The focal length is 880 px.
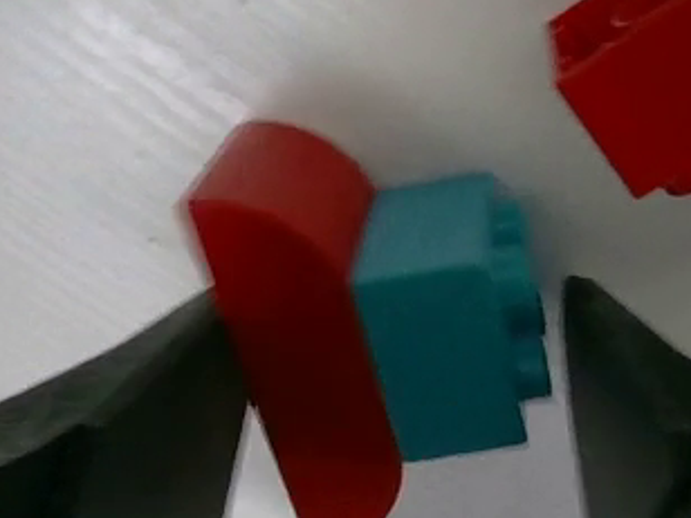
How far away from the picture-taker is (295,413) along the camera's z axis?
13.4 cm

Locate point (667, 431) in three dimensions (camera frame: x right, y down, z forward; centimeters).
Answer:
(3.0, 1.6, 8.1)

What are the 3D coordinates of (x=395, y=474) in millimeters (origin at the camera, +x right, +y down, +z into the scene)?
(8, 33, 137)

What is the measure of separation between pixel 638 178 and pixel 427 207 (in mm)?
37

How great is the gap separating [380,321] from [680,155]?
45 mm

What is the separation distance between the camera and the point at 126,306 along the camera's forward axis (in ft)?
0.545

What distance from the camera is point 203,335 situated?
4.78 inches

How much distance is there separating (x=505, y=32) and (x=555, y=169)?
24 millimetres

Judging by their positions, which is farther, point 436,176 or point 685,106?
point 436,176

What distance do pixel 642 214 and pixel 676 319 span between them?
22 millimetres

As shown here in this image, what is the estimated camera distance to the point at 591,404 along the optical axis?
0.118m

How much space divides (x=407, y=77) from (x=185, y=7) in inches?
1.42

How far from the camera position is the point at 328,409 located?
13.2cm

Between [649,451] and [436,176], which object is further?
[436,176]

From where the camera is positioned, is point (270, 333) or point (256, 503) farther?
point (256, 503)

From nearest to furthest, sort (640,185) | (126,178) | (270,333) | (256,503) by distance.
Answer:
(640,185) < (270,333) < (126,178) < (256,503)

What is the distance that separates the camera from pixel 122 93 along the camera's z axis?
146 mm

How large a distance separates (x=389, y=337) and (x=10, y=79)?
0.078m

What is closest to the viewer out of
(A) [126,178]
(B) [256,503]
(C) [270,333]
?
(C) [270,333]

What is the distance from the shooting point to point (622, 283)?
0.485 feet

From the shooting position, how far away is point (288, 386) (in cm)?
13.2

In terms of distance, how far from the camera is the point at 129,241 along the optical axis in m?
0.159

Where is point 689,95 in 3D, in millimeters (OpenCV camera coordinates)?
(41, -19, 100)
